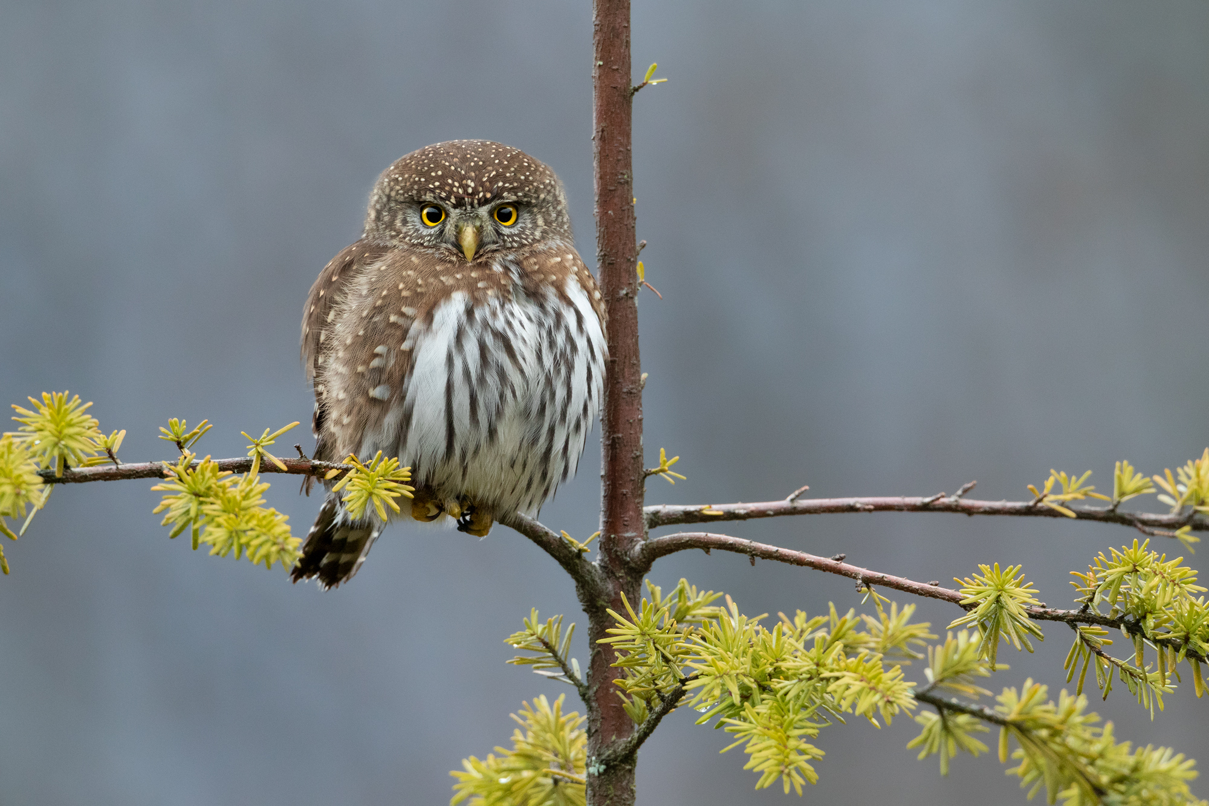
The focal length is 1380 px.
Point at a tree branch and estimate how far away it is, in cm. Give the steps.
Pixel: (914, 505)
Opposite edges: (643, 510), (1204, 519)
Size in pixels = sqrt((1204 - 643)^2 + (519 - 510)^2) = 561 px
Real size ≈ 19.1 cm
Depth = focal length * real size / size in pixels = 1380 * 19.1 / 561 = 47.0 cm
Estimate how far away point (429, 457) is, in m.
0.59
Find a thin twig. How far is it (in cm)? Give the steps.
Pixel: (859, 575)
Opposite edges: (637, 546), (1203, 657)
Size in pixels = sqrt((1203 - 637)^2 + (657 - 546)^2) = 577 px
Real size ≈ 18.9 cm
Depth = focal length * real size / size in pixels = 1380 * 18.9 / 577 = 45.2 cm
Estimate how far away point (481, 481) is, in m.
0.60
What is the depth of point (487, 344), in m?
0.59
